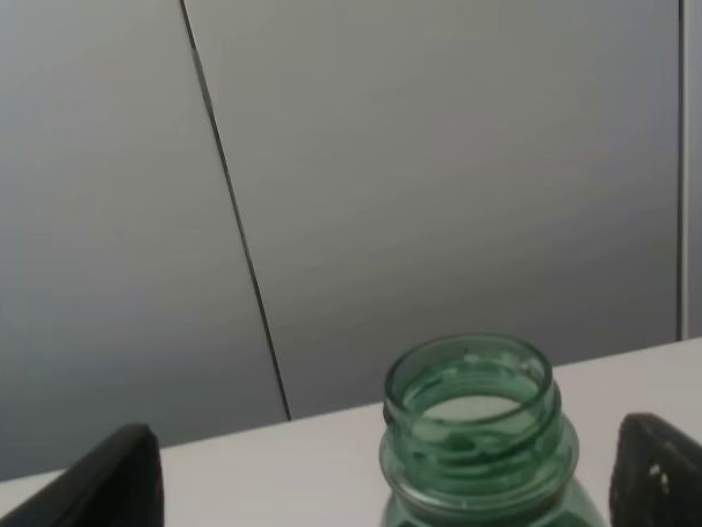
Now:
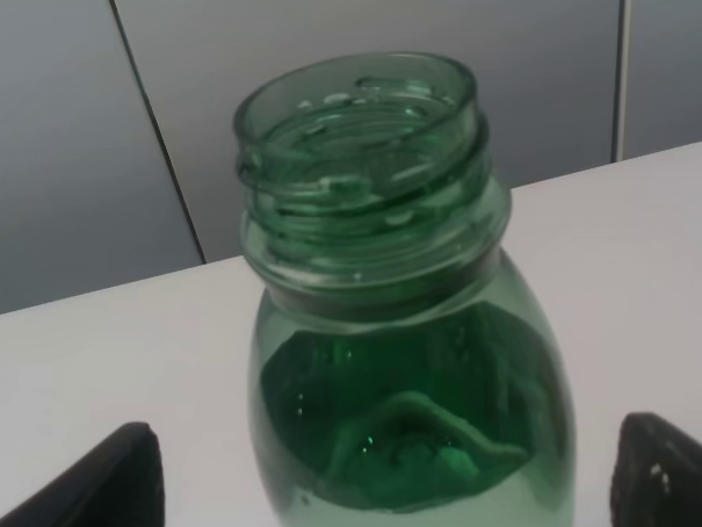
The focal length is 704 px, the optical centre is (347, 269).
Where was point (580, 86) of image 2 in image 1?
[645, 265]
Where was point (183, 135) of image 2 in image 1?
[280, 300]
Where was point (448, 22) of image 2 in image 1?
[519, 209]
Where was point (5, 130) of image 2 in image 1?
[129, 293]
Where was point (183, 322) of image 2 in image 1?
[276, 478]
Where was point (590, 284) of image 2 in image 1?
hidden
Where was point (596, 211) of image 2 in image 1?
[663, 392]
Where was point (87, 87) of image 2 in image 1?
[203, 259]
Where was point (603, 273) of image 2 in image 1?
hidden
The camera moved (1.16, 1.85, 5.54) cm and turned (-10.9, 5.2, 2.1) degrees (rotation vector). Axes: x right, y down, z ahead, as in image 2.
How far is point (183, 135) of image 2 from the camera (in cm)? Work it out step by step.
Same point in image 1: (280, 300)
Lens distortion: small
Corrected for the turn = (280, 300) rotated by (10.9, -5.2, -2.1) degrees = (212, 168)
Shift in y = 168 - 135 = 33 px
Pixels from centre = 168 - 269 = -101 px
Depth = (focal length · move down - pixels from centre · move ahead) / shift = (704 · 1.85 - (-101) · 5.54) / 33 = (1302.4 - (-559.54)) / 33 = 1861.94 / 33 = 56.4 cm
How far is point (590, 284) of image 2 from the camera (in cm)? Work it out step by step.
Same point in image 1: hidden, so can't triangulate
Depth ≈ 39.5 cm
